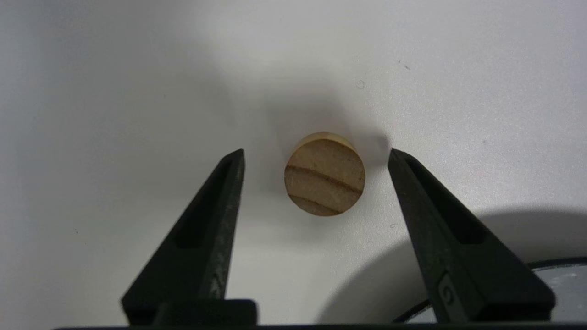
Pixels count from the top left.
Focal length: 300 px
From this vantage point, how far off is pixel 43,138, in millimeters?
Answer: 149 mm
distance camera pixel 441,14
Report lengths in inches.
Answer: 5 in
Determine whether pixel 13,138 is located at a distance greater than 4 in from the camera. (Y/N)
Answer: Y
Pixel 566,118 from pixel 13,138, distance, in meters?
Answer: 0.26 m
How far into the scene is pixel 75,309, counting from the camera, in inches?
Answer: 7 in
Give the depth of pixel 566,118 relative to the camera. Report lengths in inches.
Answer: 5 in
